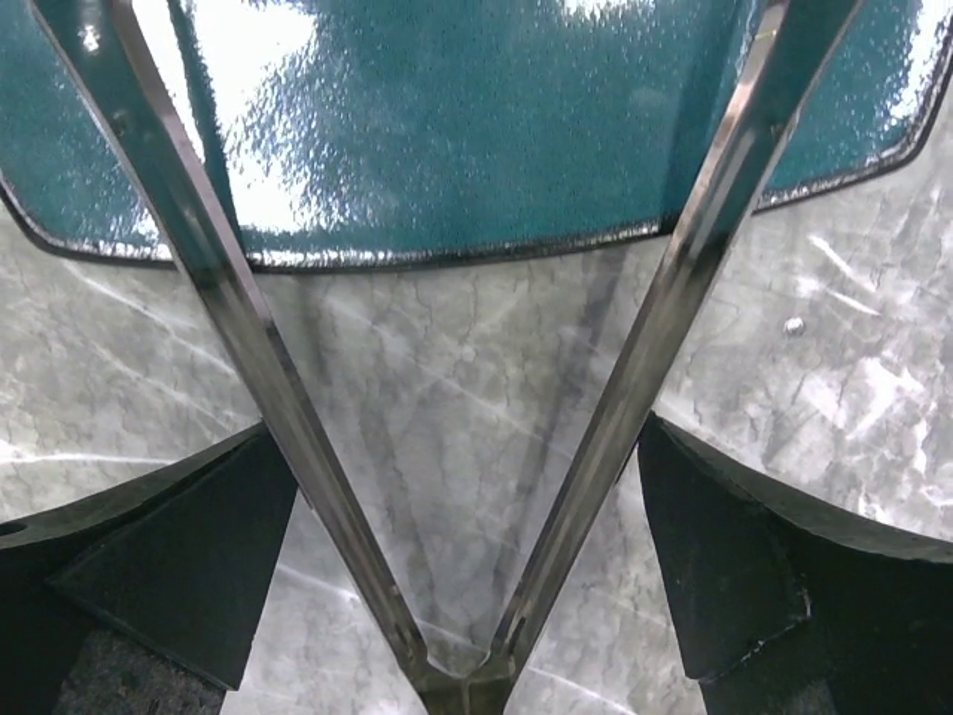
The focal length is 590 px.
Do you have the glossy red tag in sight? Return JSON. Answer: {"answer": false}
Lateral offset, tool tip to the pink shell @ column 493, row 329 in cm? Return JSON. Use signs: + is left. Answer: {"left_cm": null}
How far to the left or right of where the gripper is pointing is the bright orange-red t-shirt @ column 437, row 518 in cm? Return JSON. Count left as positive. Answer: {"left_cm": null}
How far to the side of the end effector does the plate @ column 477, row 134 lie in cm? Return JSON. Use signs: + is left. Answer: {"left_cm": -0.3}
